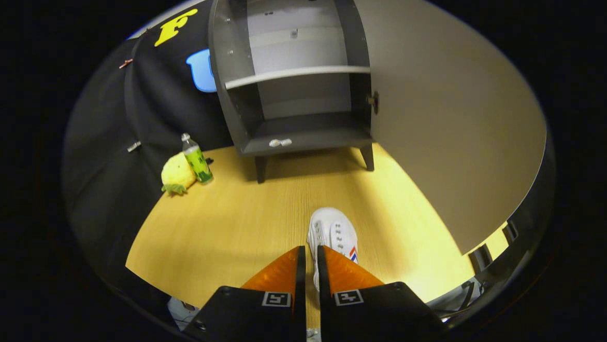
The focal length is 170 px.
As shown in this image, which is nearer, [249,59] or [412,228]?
[412,228]

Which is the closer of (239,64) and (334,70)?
(334,70)

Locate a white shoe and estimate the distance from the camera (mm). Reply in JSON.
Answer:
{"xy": [334, 230], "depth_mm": 262}

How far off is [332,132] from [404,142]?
22.4 cm

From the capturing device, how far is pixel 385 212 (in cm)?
34.0

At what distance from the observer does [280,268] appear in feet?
0.33

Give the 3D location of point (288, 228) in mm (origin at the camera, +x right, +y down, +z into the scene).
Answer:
(-32, 138, 338)

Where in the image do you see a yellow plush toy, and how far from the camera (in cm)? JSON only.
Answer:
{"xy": [177, 174], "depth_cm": 44.7}

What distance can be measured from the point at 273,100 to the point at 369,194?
50.0 centimetres

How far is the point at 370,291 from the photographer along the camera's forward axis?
2.35 inches

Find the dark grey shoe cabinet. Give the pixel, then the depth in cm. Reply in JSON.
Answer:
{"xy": [294, 133], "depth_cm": 46.2}

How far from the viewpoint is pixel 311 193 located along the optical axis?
16.52 inches

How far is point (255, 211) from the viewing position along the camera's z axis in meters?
0.39

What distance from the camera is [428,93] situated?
0.15 meters

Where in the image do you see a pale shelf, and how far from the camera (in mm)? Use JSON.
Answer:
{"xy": [299, 72], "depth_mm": 286}

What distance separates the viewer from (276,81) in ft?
1.75

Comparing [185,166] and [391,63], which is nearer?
[391,63]

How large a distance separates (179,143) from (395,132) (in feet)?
2.85

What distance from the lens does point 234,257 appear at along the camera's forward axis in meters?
0.28

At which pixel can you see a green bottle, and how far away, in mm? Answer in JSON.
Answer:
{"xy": [197, 160], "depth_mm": 453}

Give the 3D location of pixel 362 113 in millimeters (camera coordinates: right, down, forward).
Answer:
(176, -200, 466)

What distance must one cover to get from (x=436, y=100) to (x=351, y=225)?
268 millimetres
